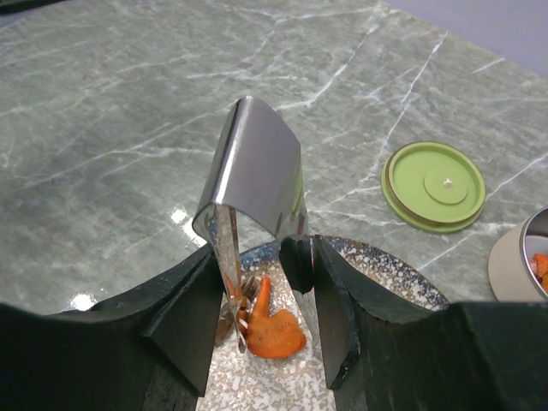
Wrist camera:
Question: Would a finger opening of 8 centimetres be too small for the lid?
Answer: Yes.

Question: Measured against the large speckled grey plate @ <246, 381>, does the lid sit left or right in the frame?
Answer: Right.

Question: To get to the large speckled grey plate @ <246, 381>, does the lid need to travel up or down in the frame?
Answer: Down.

